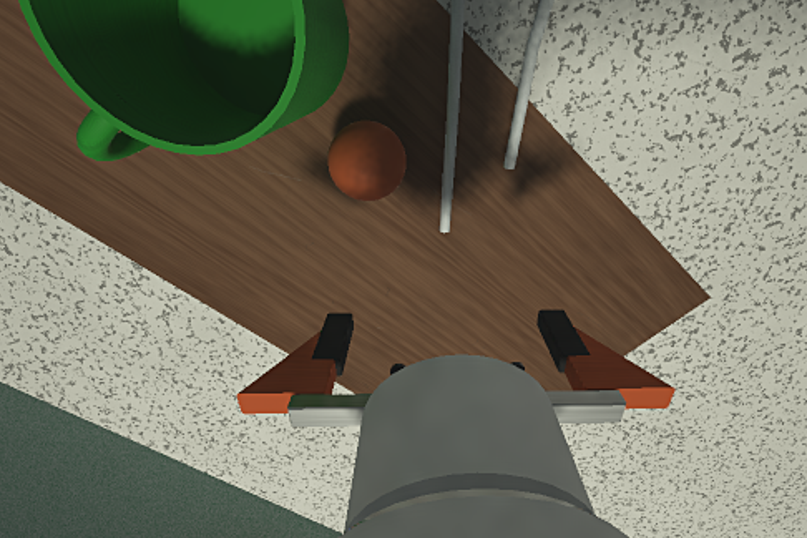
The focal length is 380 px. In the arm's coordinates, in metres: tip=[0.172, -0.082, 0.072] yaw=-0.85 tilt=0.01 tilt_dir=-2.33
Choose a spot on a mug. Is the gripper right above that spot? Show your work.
Mug: at (171, 2)
Going straight down, the gripper lands at: (436, 239)
Gap right in the image ≈ -0.120 m
Gap up in the image ≈ 0.125 m
Image right, in the arm's axes = (cos(yaw), sin(yaw)) = (cos(-0.85), sin(-0.85)) = (0.660, -0.751)
Image up, in the arm's axes = (-sin(yaw), cos(yaw)) = (0.751, 0.660)
Move = gap right × image right + gap up × image up = -0.120 × (0.660, -0.751) + 0.125 × (0.751, 0.660) = (0.015, 0.173) m
Target = tip + move = (0.172, -0.082) + (0.015, 0.173) = (0.187, 0.091) m
Distance to move = √(0.015² + 0.173²) = 0.174 m
Lined up (within 0.02 m)? 0.174 ≥ 0.02, so no
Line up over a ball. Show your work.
Ball: at (367, 160)
Going straight down, the gripper lands at: (436, 239)
Gap right in the image ≈ -0.034 m
Gap up in the image ≈ 0.059 m
Image right, in the arm's axes = (cos(yaw), sin(yaw)) = (cos(-0.85), sin(-0.85)) = (0.660, -0.751)
Image up, in the arm's axes = (-sin(yaw), cos(yaw)) = (0.751, 0.660)
Move = gap right × image right + gap up × image up = -0.034 × (0.660, -0.751) + 0.059 × (0.751, 0.660) = (0.022, 0.064) m
Target = tip + move = (0.172, -0.082) + (0.022, 0.064) = (0.194, -0.018) m
Distance to move = √(0.022² + 0.064²) = 0.068 m
Lined up to begin with (within 0.02 m)? 0.068 ≥ 0.02, so no
